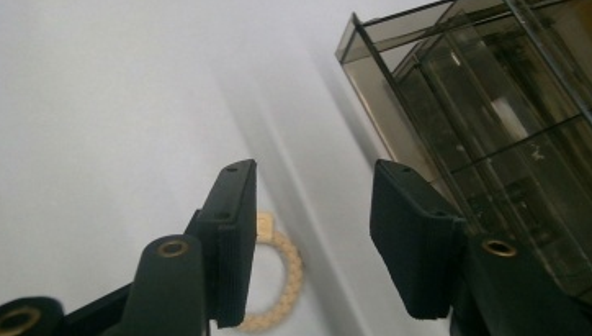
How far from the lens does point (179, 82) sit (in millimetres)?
231

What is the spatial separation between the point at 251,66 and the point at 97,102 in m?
0.101

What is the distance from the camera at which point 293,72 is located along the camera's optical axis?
25.3 cm

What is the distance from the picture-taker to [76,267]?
0.598 feet

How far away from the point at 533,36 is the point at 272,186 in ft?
0.501

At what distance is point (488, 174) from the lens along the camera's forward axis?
20.8 centimetres

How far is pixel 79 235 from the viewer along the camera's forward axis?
0.188 m

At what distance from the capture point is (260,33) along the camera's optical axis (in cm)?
25.8

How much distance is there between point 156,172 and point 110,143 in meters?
0.033

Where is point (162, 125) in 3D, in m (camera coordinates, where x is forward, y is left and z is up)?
(0.219, 0.083, 0.026)

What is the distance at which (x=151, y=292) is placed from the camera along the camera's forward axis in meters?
0.057

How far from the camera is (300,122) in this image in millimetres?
240

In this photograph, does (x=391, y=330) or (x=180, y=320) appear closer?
(x=180, y=320)

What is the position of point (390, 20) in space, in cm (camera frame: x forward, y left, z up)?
(16.1, -4.2, 6.7)

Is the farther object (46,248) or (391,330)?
(391,330)

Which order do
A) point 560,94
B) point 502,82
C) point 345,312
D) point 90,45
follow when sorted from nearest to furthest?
point 560,94
point 502,82
point 345,312
point 90,45

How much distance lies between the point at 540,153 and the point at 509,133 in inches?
0.69

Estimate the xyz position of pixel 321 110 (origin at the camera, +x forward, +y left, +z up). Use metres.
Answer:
(0.247, -0.017, 0.040)

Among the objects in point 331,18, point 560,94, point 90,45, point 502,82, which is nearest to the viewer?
point 560,94

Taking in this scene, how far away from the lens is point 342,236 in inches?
8.65

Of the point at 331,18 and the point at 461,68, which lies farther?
the point at 331,18

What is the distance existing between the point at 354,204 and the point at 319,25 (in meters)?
0.140

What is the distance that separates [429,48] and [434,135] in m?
0.056
